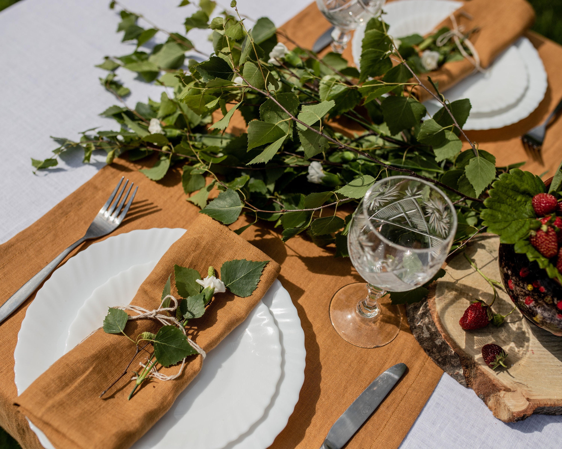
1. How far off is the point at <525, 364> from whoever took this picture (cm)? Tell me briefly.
Maybe 42.3 cm.
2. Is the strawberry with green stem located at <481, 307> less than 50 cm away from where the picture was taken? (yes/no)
yes
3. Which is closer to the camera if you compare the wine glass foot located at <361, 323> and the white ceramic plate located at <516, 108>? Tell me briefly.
The wine glass foot is closer.
